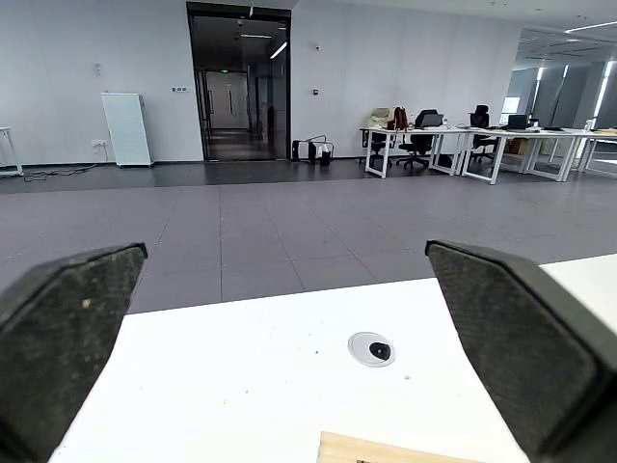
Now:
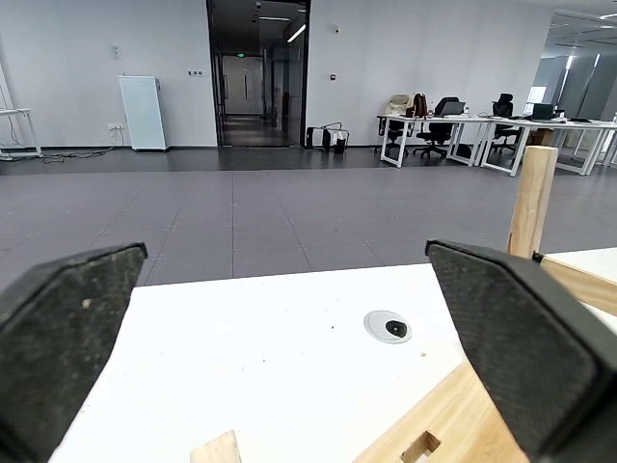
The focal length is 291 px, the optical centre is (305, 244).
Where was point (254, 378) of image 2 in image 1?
[240, 411]
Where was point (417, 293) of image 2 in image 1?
[401, 312]
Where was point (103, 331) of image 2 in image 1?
on the gripper
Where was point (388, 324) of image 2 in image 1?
[371, 346]
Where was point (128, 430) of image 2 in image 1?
out of view
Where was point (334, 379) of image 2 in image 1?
[319, 408]
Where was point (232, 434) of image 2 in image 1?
out of view
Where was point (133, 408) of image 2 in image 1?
[116, 449]
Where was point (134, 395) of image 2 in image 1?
[117, 435]
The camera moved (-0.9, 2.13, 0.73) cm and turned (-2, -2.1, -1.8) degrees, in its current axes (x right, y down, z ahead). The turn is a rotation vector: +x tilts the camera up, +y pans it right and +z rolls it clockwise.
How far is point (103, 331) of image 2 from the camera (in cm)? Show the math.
Match in image 1: it moves with the camera, so can't triangulate
Depth by eye ~ 7.6 cm
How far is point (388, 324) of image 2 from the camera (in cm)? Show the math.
Match in image 1: (371, 346)
Lens distortion: small
With the camera's turn undone = (371, 346) rotated by (2, 2.1, 1.8) degrees = (378, 338)
Shift in y = 338 - 324 = 14 px
Pixels from centre = 338 - 244 = 94 px
Depth = (focal length * move down - pixels from centre * move ahead) / shift = (291 * 2.13 - 94 * 0.73) / 14 = (619.83 - 68.62) / 14 = 551.21 / 14 = 39.4 cm
